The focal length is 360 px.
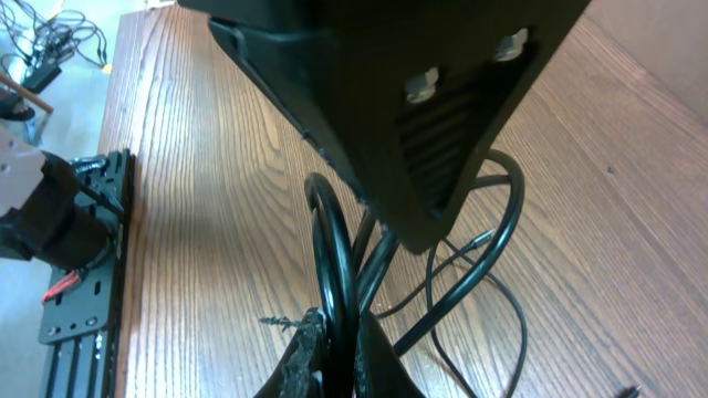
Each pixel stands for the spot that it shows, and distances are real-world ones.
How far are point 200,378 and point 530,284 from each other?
1.137ft

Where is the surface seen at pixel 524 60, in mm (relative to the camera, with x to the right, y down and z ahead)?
(33, -26, 68)

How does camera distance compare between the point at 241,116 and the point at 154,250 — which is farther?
the point at 241,116

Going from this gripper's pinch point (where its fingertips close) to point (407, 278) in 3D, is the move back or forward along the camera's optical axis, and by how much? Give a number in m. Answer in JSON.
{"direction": "forward", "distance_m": 0.291}

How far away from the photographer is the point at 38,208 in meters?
0.30

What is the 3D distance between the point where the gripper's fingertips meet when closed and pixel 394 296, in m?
0.29

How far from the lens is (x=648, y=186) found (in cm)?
41.6

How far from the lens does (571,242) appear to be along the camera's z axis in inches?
15.33

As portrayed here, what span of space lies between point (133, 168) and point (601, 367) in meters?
0.60

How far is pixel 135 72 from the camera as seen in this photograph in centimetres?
62.7

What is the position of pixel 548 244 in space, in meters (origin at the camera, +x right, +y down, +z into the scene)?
(0.215, 0.053, 0.390)

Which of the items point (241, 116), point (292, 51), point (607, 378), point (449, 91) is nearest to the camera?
point (292, 51)

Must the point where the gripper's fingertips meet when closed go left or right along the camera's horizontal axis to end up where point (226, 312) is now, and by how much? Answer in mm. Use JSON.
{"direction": "left", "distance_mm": 134}

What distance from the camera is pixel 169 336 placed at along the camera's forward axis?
1.239 feet

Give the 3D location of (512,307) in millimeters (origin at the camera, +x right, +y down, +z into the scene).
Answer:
(163, 112, 360)

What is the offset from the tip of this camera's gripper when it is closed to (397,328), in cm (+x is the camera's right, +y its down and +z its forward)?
(4.7, 9.7, 26.4)

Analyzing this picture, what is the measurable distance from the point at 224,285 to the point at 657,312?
17.45 inches

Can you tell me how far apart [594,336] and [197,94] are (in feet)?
2.02

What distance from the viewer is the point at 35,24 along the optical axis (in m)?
2.49

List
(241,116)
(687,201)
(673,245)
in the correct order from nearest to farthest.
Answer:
(673,245), (687,201), (241,116)

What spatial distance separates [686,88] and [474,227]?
35.6 centimetres

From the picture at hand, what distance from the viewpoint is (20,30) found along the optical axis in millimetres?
2459

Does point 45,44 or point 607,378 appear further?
point 45,44

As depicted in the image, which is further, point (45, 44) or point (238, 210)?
point (45, 44)

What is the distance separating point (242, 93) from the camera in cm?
56.9

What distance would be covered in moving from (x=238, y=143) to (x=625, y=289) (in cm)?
49.4

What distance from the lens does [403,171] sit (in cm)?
7.4
